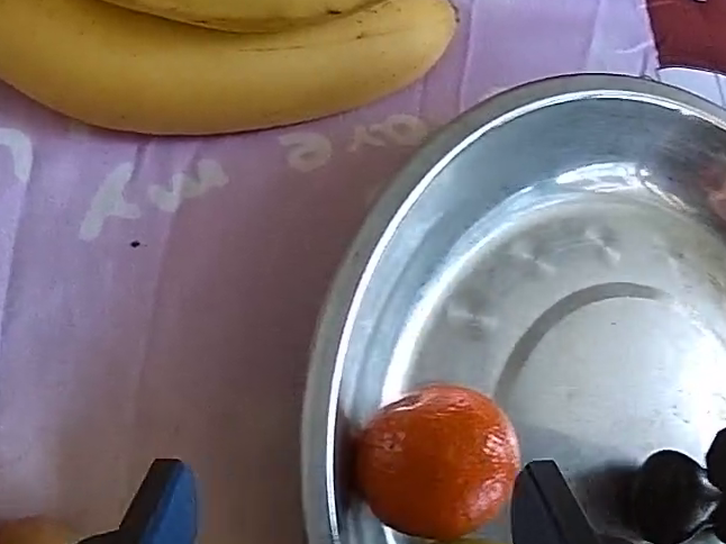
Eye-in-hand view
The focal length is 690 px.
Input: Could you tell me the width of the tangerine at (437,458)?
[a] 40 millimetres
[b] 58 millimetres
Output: [a] 40 millimetres
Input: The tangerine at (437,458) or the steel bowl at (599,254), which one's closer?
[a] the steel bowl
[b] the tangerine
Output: [b] the tangerine
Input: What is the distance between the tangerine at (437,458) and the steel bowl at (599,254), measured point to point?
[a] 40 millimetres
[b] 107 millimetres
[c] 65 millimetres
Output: [b] 107 millimetres
